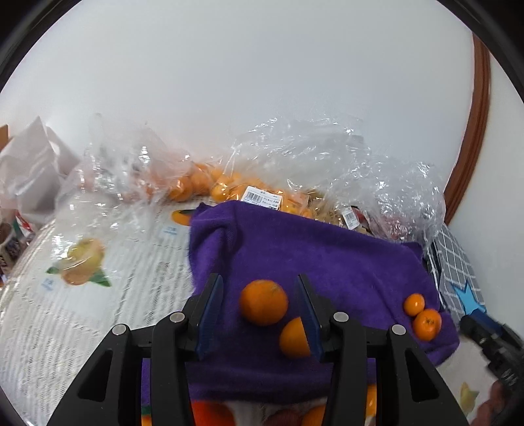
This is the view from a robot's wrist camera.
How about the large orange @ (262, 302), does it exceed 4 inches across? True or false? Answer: false
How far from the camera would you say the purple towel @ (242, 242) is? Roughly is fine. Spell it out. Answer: ten inches
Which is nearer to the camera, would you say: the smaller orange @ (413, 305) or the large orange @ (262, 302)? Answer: the large orange
